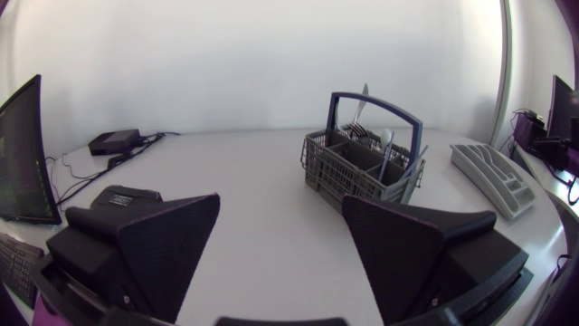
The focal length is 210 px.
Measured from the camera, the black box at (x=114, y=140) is 59.2 centimetres away.
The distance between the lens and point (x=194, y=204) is 7.8 centimetres.
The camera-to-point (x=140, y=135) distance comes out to 75.0 centimetres.
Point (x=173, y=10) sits 54.7 centimetres from the camera.
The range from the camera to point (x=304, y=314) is 20.6 centimetres.
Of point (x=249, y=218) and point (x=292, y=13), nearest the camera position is point (x=249, y=218).
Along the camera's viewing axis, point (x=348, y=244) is 31.3 centimetres out.
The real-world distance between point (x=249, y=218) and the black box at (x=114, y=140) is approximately 63.3 centimetres.
